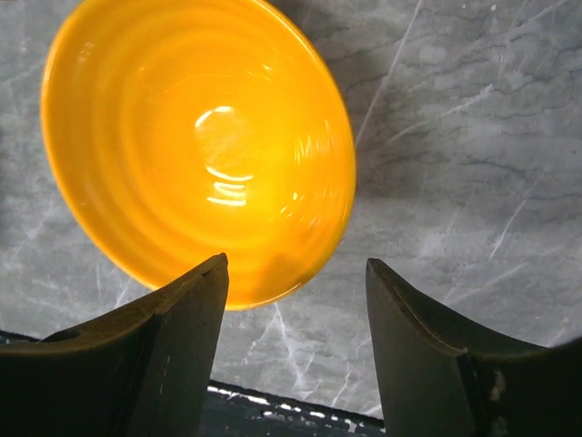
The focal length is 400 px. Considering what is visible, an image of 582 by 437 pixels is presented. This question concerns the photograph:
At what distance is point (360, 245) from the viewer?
19.5 centimetres

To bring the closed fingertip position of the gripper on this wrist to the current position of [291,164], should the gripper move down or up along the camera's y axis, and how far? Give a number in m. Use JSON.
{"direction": "up", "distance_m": 0.042}

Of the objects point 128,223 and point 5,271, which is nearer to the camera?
point 128,223

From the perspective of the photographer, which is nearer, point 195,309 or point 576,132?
point 195,309

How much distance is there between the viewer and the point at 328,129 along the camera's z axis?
0.136 metres

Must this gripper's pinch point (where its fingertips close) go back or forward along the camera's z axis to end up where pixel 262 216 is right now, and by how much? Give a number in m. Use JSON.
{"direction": "forward", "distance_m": 0.039}

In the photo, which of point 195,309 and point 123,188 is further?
point 123,188

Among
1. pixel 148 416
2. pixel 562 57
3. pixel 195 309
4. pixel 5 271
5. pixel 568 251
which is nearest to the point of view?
pixel 148 416

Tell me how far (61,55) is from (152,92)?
0.113 feet

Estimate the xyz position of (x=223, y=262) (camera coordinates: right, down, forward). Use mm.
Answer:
(-24, 16, 141)

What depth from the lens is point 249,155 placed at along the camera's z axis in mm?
181

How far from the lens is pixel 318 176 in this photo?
155 millimetres

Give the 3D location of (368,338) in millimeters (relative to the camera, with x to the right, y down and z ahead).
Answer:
(43, 66, 216)

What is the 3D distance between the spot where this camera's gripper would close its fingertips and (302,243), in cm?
1.6

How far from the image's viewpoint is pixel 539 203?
0.529 ft

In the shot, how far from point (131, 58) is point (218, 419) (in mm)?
239

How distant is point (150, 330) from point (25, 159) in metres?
0.211

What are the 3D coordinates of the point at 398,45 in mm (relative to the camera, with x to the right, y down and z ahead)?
(43, -69, 155)

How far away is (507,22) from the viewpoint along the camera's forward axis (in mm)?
140

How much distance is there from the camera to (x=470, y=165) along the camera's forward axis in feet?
0.538

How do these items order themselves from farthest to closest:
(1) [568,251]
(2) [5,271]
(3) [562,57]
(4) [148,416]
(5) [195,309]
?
(2) [5,271], (1) [568,251], (3) [562,57], (5) [195,309], (4) [148,416]

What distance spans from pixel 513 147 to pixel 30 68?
24.0cm

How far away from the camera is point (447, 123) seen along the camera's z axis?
6.30 inches

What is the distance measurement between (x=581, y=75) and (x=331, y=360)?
18.4 centimetres

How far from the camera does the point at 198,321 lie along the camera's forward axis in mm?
112

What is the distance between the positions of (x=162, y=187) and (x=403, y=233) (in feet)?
0.378

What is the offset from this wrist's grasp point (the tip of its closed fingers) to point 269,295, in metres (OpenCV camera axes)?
(-0.010, 0.013, 0.012)
